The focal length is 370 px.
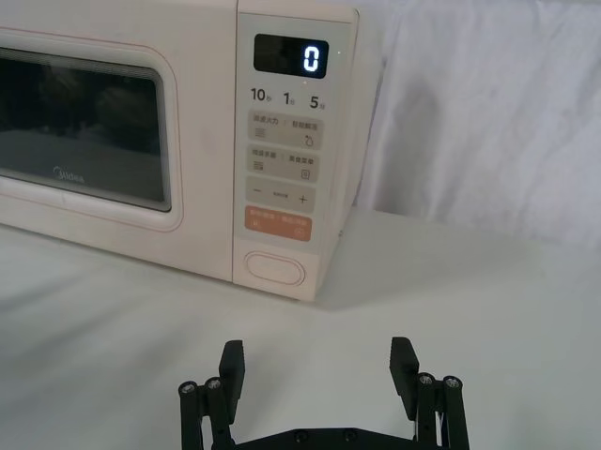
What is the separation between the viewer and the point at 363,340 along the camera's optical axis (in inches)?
12.95

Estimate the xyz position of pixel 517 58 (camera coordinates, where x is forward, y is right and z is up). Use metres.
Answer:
(0.510, 0.304, 0.235)

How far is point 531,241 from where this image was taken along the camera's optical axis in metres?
0.530

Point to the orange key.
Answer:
(277, 223)

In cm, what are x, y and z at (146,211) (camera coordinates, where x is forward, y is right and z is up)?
(35.4, -14.7, 1.5)

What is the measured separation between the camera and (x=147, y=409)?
251mm

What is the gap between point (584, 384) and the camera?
309 millimetres

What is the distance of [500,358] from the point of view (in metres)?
0.325

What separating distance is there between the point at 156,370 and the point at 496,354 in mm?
290

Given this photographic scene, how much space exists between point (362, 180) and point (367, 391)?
0.418m

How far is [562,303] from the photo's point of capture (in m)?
0.407

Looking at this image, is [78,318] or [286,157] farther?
[78,318]

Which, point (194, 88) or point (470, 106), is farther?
point (470, 106)

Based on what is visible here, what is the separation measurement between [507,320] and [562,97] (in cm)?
34.8

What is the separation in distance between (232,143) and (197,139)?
0.031 m

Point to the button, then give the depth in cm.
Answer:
(275, 268), 33.8 cm

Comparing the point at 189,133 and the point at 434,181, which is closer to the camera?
the point at 189,133

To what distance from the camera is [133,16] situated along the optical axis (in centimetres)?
26.8

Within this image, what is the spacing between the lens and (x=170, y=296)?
13.86 inches
